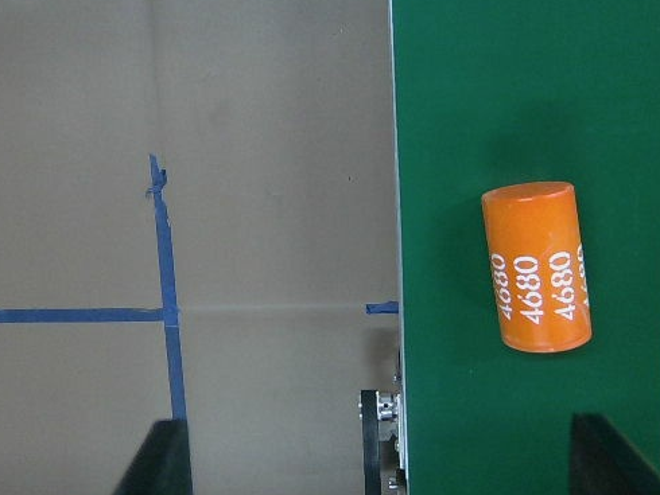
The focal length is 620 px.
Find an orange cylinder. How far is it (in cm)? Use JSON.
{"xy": [532, 218], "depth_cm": 30.6}
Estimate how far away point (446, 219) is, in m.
0.34
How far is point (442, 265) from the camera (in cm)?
34.7
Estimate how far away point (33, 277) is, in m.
0.44
